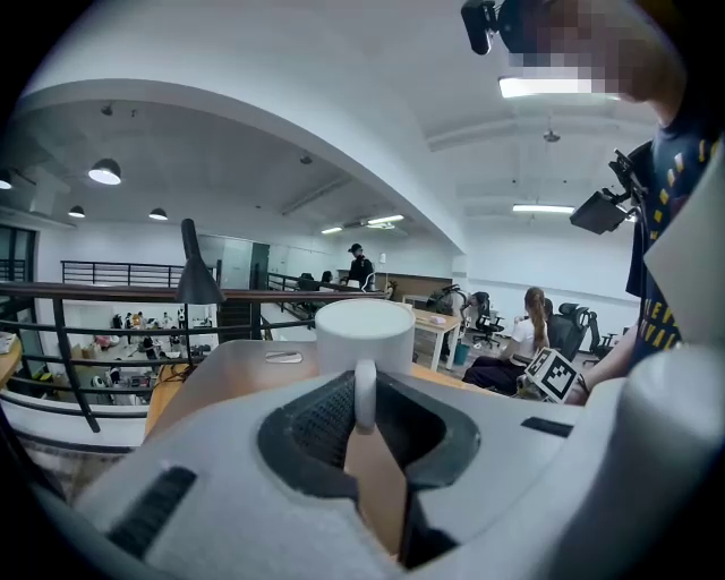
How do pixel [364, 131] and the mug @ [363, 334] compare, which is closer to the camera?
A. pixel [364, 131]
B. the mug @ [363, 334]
B. the mug @ [363, 334]
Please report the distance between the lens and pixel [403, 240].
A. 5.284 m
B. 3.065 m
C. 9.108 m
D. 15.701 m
A. 5.284 m
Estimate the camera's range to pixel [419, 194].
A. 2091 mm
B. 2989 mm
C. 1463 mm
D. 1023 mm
A. 2091 mm
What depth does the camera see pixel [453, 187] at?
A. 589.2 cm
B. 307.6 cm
B. 307.6 cm
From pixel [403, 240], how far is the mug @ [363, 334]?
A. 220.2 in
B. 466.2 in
A. 220.2 in
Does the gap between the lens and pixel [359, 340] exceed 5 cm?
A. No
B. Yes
B. Yes
